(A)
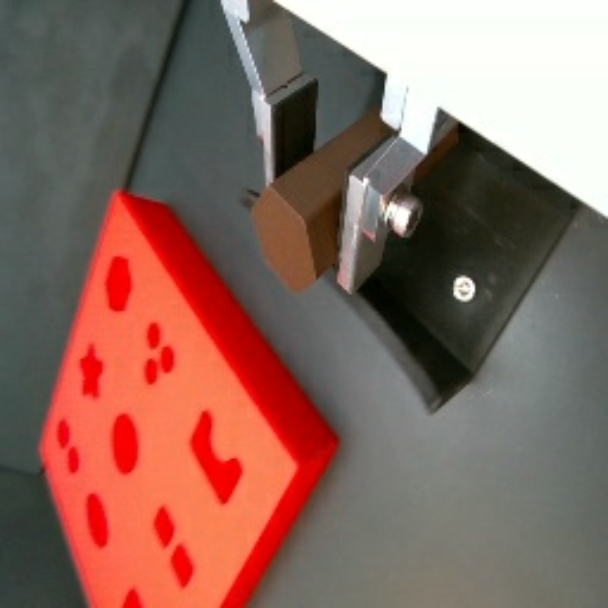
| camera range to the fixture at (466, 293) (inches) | 7.5 |
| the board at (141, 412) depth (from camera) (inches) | 11.0 |
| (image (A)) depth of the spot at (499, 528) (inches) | 7.4 |
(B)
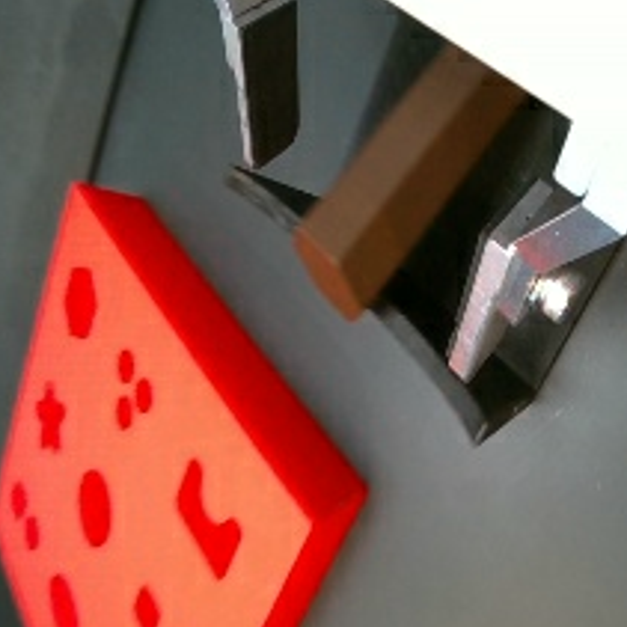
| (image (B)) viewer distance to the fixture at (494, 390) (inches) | 5.9 |
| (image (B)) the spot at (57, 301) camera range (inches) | 12.3 |
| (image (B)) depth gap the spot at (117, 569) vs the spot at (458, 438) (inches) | 2.6 |
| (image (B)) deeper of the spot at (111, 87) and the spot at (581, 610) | spot at (111, 87) |
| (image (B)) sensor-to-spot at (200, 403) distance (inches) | 9.0 |
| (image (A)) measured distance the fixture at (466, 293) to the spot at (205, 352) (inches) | 6.2 |
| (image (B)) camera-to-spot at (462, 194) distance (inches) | 7.8 |
